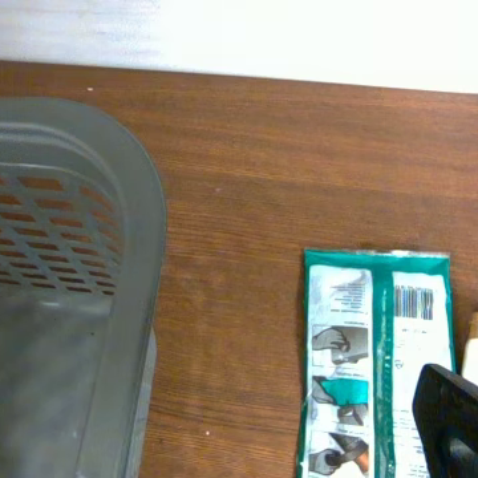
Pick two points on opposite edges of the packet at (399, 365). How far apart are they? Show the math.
Actual size ≈ 13.5 cm
Edges: (306, 362), (453, 367)
Apparent size = √((453 - 306)² + (367 - 362)²) = 147 px
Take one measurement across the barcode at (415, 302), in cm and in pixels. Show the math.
Actual size ≈ 3.6 cm
Edges: (395, 301), (433, 304)
Apparent size = √((433 - 395)² + (304 - 301)²) = 38 px
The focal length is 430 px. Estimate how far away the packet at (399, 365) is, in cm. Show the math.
Depth = focal length · actual size / apparent size = 430 · 13.5 / 147 = 39.5 cm
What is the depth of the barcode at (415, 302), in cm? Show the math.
Depth = focal length · actual size / apparent size = 430 · 3.6 / 38 = 40.7 cm
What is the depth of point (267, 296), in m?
0.450
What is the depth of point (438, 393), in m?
0.088
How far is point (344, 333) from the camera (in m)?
0.412
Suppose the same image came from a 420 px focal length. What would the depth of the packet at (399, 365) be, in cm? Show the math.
Depth = focal length · actual size / apparent size = 420 · 13.5 / 147 = 38.6 cm
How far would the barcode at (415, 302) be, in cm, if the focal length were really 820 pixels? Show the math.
Depth = focal length · actual size / apparent size = 820 · 3.6 / 38 = 77.7 cm
